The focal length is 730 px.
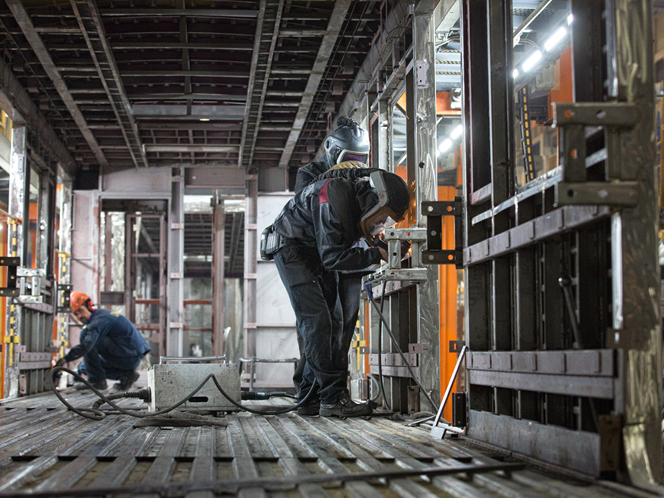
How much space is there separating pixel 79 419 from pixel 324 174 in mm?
2750

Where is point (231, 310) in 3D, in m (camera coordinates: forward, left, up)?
(24.79, 3.41, -2.11)

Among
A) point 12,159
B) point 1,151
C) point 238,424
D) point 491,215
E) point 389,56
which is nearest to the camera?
point 491,215

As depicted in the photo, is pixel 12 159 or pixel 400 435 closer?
pixel 400 435

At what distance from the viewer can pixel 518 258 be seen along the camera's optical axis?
373 centimetres

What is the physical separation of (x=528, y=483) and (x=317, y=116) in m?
9.03

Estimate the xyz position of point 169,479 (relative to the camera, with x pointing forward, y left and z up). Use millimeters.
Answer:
(2928, 652, -923)

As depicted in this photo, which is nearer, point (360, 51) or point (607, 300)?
point (607, 300)

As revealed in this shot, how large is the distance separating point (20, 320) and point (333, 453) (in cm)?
722

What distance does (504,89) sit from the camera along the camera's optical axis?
4.25m

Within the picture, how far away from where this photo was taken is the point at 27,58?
29.5 feet

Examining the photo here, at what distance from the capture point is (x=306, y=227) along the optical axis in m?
5.85

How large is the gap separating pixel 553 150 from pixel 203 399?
14.6 m

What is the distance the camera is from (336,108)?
10.7 meters

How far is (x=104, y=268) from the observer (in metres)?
15.9

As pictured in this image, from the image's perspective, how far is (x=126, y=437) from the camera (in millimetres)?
4410

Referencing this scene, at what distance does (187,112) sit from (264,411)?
623cm

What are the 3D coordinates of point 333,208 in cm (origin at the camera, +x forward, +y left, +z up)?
(538, -1, 30)

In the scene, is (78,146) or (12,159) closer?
(12,159)

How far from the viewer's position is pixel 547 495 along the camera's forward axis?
2526mm

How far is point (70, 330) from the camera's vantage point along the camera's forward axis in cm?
1339

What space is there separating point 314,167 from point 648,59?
12.3 ft

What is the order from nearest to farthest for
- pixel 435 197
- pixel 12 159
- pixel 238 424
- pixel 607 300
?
pixel 607 300 → pixel 238 424 → pixel 435 197 → pixel 12 159
